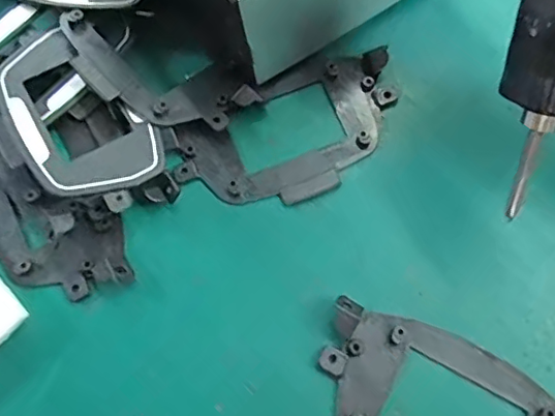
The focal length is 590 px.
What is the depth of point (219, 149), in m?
0.29
